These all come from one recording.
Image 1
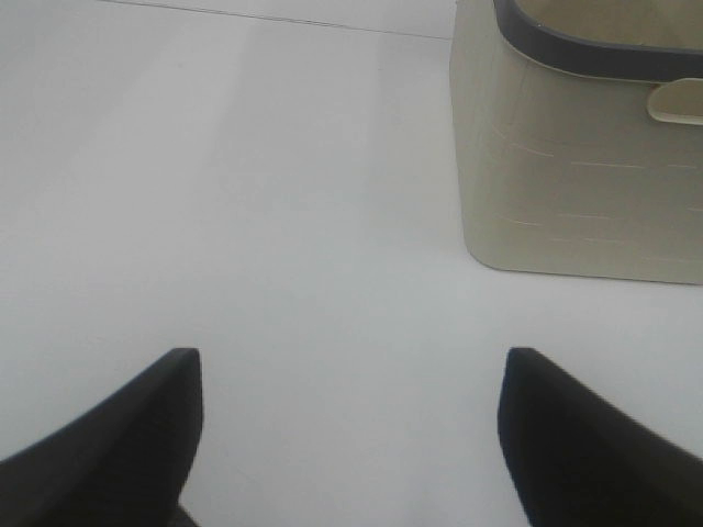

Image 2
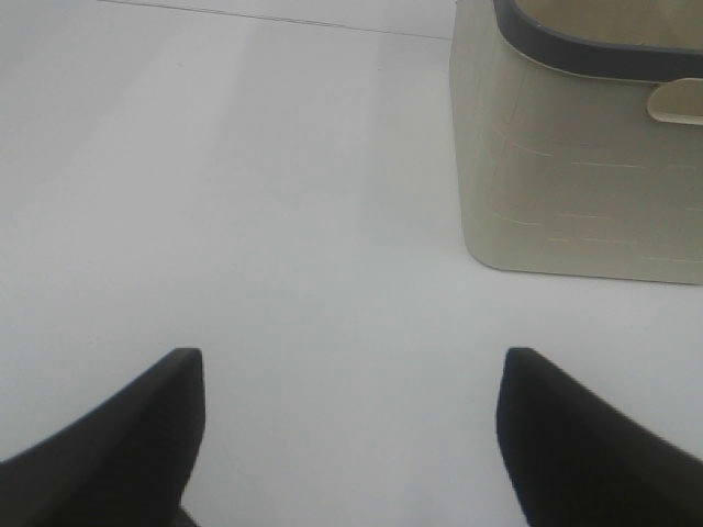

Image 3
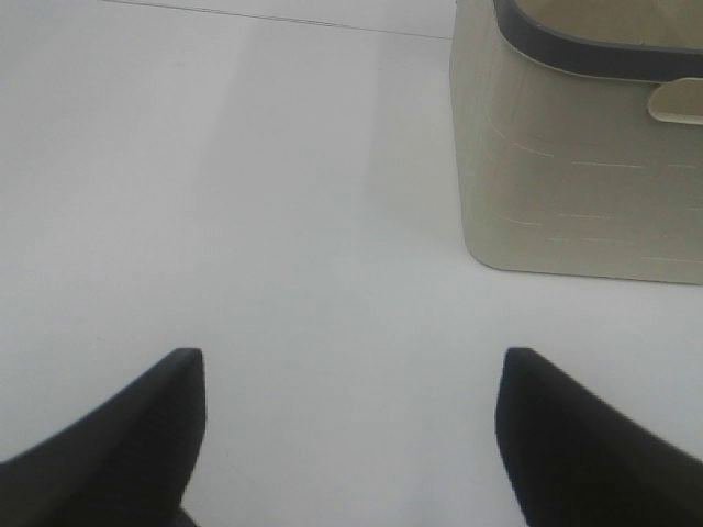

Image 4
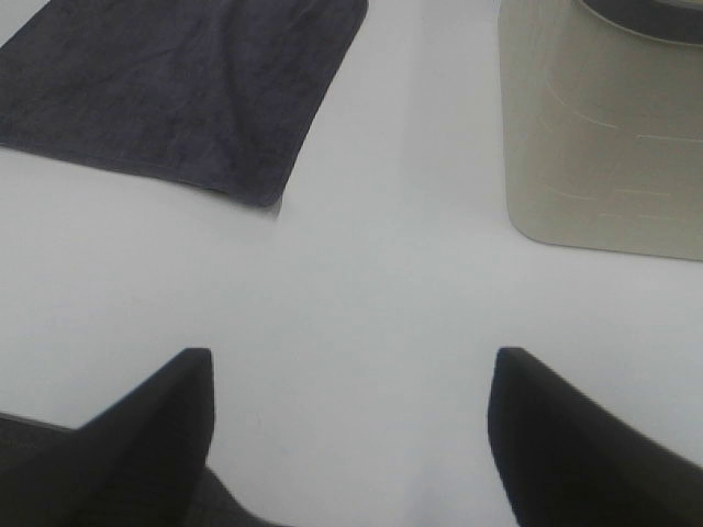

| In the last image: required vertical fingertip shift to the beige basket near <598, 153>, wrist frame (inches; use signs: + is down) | -0.2 |
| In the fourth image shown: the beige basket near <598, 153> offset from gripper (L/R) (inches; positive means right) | +5.9 |
